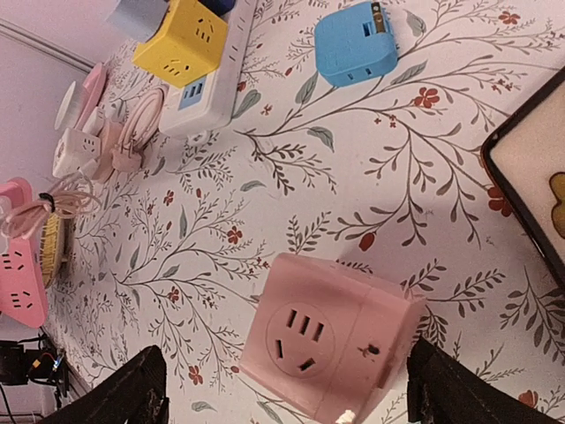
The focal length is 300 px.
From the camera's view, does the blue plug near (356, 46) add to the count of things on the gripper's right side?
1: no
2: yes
2
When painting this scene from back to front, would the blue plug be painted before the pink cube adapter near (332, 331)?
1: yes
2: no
1
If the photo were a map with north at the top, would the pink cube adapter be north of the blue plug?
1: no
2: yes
1
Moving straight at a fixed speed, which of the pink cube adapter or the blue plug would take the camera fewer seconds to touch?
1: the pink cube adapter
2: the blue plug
1
